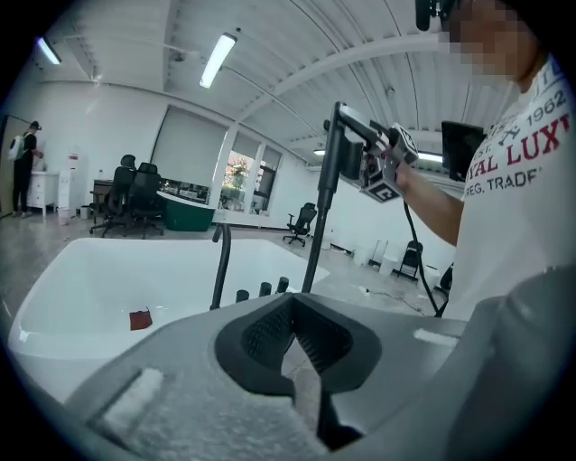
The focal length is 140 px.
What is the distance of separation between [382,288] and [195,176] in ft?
15.357

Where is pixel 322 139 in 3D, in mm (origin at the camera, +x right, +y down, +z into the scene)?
(825, -2158, 2813)

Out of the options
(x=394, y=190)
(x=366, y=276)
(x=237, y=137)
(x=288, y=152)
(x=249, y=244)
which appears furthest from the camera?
(x=288, y=152)

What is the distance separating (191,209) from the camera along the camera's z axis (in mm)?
2340

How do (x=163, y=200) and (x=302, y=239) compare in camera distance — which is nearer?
(x=163, y=200)

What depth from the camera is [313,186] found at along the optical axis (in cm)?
490.4

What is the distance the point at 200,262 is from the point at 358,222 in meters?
4.065

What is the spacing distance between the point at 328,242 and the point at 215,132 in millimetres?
4324

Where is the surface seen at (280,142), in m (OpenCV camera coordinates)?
(-0.233, -2.645, 3.643)

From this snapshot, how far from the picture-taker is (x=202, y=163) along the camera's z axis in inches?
110.62

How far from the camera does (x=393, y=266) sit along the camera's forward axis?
8.741ft

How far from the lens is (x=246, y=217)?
3.975m

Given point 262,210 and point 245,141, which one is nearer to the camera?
point 245,141

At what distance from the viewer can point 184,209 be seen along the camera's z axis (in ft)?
7.324

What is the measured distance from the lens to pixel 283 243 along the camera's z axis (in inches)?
138.60

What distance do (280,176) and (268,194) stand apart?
0.715 metres

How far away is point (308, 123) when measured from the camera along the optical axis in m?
2.599

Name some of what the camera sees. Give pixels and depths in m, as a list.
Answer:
- raised handle [325,171]: 0.194 m
